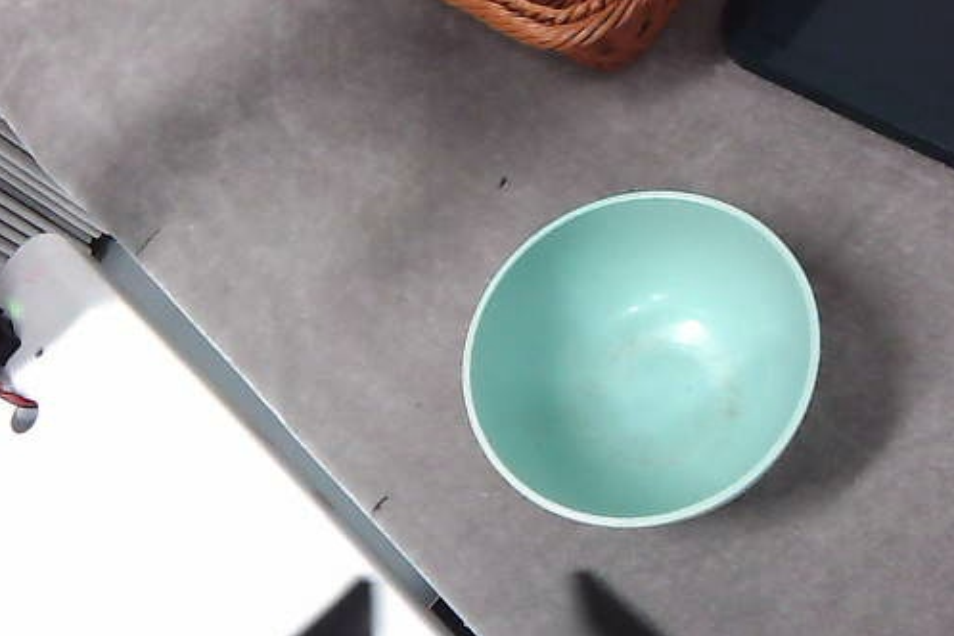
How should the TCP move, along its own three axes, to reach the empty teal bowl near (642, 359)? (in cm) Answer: Shift 6.8 centimeters to the right, 3.9 centimeters down and 21.9 centimeters forward.
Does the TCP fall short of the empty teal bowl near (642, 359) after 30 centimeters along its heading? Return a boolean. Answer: false
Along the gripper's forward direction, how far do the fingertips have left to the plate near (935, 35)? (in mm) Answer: Still 259 millimeters.
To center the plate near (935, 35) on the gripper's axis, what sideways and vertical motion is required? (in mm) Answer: To center the plate near (935, 35) on the tool axis, the gripper moves 180 millimeters to the right and 80 millimeters up.
